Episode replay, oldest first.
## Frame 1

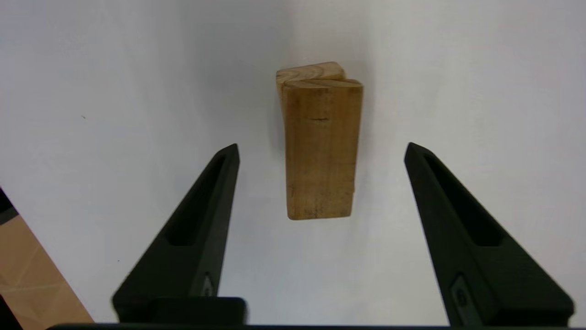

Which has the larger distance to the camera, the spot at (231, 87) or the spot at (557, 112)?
the spot at (557, 112)

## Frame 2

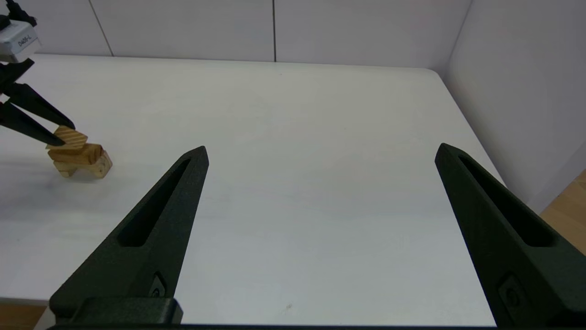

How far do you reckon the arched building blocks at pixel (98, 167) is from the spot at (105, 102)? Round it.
9 inches

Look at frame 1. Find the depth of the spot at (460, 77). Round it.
8 inches

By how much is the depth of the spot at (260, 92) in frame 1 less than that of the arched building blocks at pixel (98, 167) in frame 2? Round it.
9 inches

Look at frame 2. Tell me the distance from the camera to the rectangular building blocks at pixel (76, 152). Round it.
16 inches

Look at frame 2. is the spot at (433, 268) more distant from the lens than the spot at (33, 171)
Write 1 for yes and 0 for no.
0

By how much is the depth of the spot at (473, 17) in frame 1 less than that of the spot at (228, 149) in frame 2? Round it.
12 inches

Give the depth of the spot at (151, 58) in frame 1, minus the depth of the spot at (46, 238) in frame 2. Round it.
-7 inches

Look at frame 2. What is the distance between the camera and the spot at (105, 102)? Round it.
23 inches

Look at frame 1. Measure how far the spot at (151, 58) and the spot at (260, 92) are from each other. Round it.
3 inches

